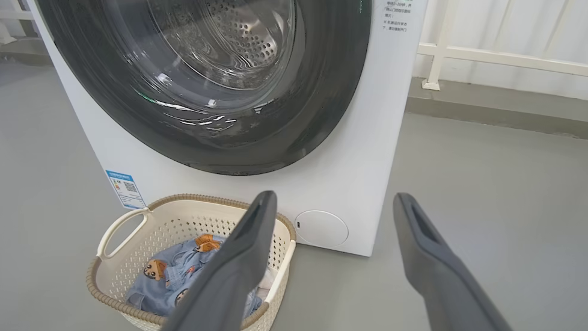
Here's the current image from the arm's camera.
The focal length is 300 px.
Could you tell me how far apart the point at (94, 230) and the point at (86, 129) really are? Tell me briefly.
approx 23.6 cm
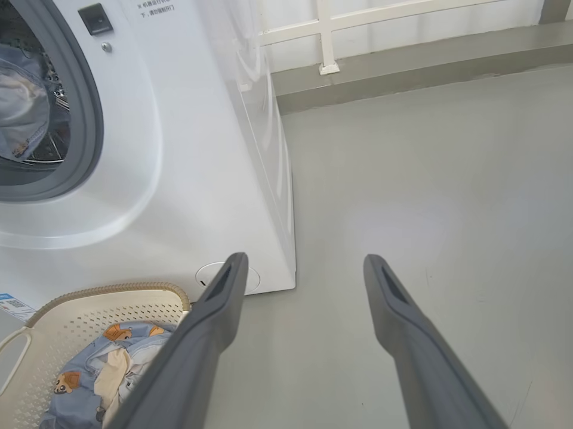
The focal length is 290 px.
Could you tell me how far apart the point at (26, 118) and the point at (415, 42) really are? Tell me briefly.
approx 122.1 cm
